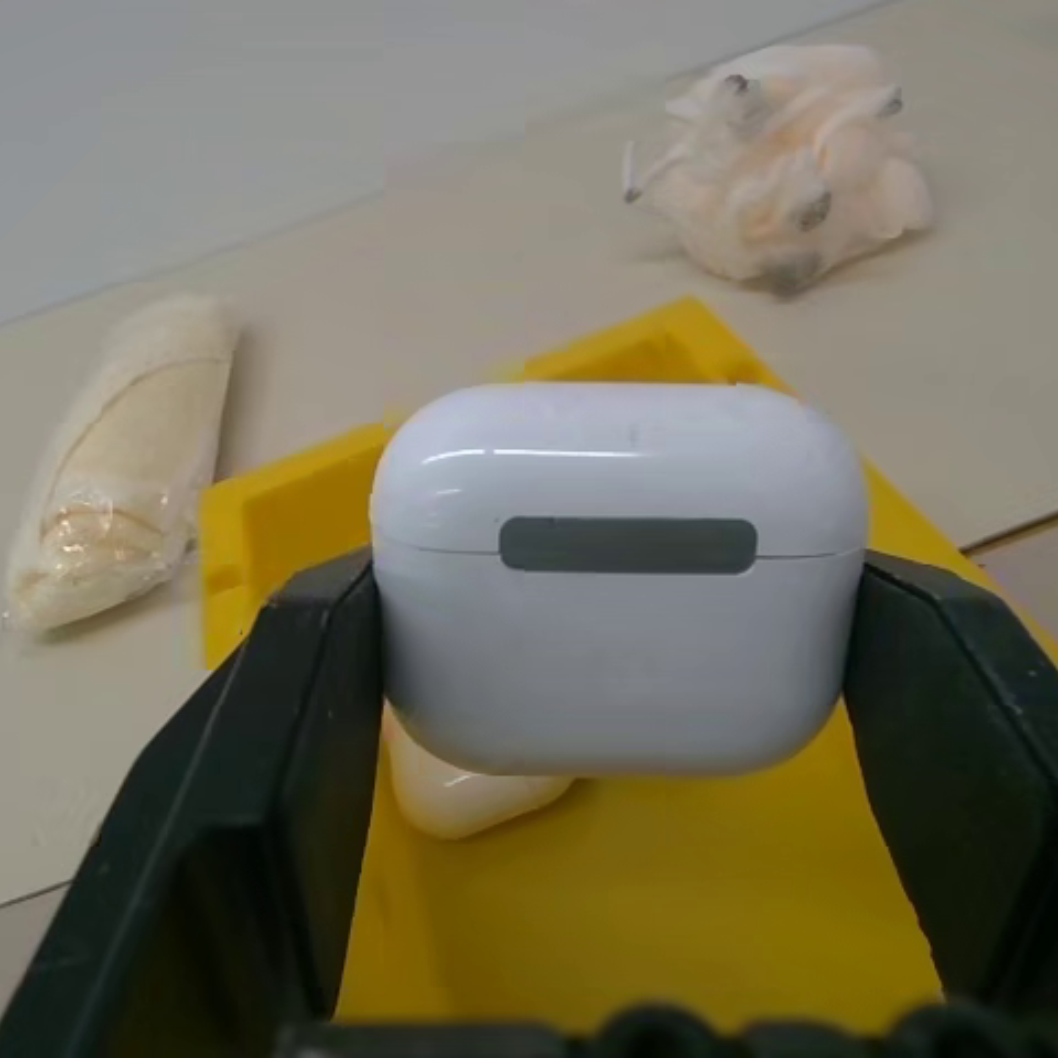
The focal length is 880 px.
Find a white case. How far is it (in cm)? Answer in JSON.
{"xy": [613, 578], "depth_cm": 8.5}
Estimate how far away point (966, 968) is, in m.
0.069
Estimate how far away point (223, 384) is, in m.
0.355
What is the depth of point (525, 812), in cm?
18.9
